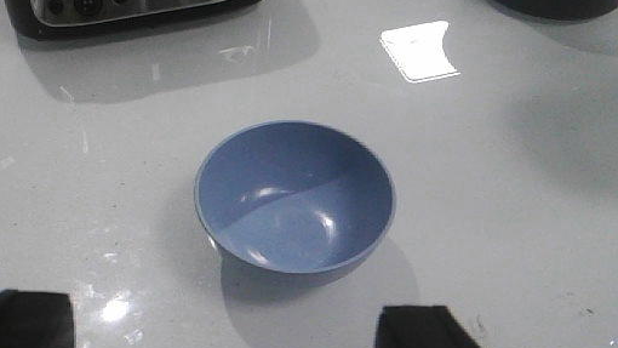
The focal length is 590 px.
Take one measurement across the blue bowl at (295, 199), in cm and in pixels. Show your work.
Actual span ≈ 13.1 cm
Edge pixels: (195, 195), (394, 200)
Span in pixels = √((394 − 195)² + (200 − 195)²) = 199 px
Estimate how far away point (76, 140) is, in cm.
51.0
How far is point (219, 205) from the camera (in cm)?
43.0
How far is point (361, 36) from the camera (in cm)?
59.0
